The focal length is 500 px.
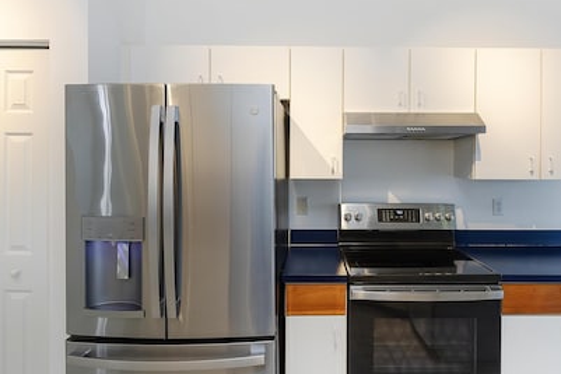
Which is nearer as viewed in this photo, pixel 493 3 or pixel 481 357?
pixel 481 357

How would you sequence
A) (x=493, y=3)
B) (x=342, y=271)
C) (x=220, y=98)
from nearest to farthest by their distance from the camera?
1. (x=220, y=98)
2. (x=342, y=271)
3. (x=493, y=3)

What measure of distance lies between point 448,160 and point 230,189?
1.58 m

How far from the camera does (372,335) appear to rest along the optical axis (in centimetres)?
238

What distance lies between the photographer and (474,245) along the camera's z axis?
3.08m

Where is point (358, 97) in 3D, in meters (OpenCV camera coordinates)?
(0.43, -0.49, 2.71)

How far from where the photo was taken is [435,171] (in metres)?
3.07

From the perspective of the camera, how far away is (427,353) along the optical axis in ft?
7.80

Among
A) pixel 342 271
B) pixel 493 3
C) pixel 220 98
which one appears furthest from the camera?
pixel 493 3

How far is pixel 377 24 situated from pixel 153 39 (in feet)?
4.60

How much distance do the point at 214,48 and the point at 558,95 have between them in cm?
190

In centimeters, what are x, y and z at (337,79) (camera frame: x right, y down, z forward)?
(32, -59, 271)

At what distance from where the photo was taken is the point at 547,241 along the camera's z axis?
10.0 feet

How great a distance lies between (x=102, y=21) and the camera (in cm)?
259

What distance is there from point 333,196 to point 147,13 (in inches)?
64.0

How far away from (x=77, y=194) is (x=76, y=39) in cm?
79

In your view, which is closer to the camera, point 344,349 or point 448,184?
point 344,349

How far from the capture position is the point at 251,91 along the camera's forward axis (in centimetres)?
211

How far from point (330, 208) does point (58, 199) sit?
1519mm

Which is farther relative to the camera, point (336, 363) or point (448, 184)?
point (448, 184)

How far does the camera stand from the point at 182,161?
2.11m

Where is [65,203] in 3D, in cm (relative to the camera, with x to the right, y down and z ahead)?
(-96, 7, 234)

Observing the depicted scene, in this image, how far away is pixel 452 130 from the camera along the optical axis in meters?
2.59
